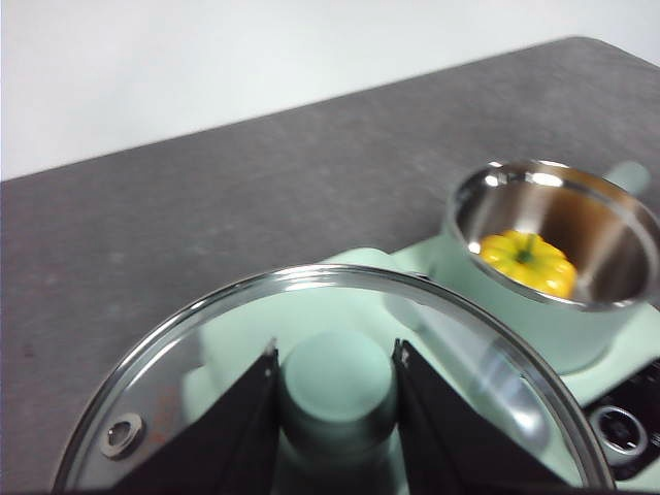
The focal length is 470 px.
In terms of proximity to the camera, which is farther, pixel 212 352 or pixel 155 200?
pixel 155 200

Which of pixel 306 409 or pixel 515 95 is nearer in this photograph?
pixel 306 409

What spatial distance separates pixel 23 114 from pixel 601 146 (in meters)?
0.754

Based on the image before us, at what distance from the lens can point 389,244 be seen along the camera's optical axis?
524 mm

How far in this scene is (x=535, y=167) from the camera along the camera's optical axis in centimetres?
40.1

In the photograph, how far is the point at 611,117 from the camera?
72.3 centimetres

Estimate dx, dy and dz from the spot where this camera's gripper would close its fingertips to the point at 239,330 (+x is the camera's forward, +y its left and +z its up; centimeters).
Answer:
(4.6, 3.6, 0.0)

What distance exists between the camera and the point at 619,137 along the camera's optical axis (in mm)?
684

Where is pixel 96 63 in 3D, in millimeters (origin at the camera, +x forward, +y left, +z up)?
(559, 286, 219)

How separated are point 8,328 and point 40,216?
0.160m

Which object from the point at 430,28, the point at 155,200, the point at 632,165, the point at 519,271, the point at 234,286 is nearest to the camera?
the point at 234,286

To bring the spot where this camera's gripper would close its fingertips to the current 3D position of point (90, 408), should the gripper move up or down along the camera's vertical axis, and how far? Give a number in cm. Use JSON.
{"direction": "down", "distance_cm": 2.0}

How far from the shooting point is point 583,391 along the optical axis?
1.121ft

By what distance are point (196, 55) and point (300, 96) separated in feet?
0.562

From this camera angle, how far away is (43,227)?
1.747ft

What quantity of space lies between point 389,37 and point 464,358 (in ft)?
2.231

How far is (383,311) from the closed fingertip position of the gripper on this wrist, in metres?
0.056

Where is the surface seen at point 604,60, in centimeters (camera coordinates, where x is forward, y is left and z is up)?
(86.3, -49.0, 34.5)

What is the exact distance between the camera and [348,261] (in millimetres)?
394

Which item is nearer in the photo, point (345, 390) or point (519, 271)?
point (345, 390)

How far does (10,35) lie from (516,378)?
0.600m

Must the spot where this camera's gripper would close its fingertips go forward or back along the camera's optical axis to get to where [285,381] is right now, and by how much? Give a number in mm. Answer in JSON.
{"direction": "back", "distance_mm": 22}

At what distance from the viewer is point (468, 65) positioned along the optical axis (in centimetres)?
84.0

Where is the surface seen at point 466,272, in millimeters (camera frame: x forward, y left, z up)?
(336, -92, -18)

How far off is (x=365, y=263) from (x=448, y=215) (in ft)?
0.262

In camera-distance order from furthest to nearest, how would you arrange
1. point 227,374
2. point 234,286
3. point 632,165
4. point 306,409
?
point 632,165, point 234,286, point 227,374, point 306,409

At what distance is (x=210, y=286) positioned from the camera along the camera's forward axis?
48.0 centimetres
